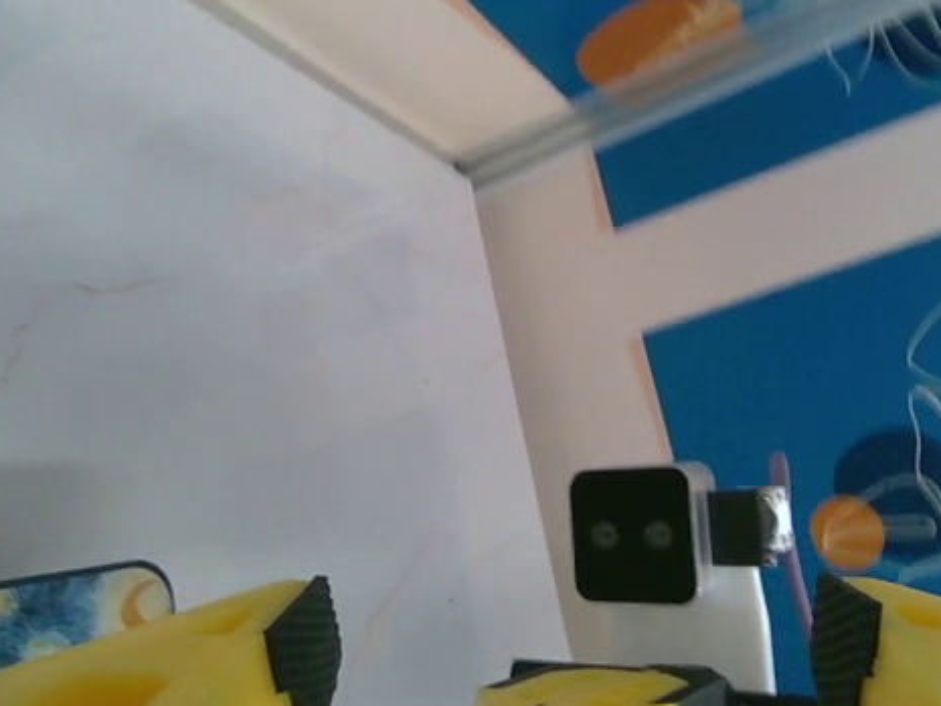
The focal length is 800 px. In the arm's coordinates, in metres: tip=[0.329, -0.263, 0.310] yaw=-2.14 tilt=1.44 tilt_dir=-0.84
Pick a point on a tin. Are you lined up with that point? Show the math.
Tin: pixel (33, 615)
Where the gripper would land if lowered vertically: left of the picture
Error right in the picture ~ 0.049 m
Error up in the picture ~ 0.073 m
Picture right, in the arm's axes = (cos(yaw), sin(yaw)) = (cos(-2.14), sin(-2.14)) = (-0.539, -0.842)
Picture up, in the arm's axes = (-sin(yaw), cos(yaw)) = (0.842, -0.539)
Move = error right * picture right + error up * picture up = 0.049 * (-0.539, -0.842) + 0.073 * (0.842, -0.539) = (0.035, -0.081) m
New position = tip + move = (0.329, -0.263) + (0.035, -0.081) = (0.364, -0.344) m
Length of the move = sqrt(0.035**2 + (-0.081)**2) = 0.088 m
Lined up (within 0.02 m)? 0.088 >= 0.02, so no
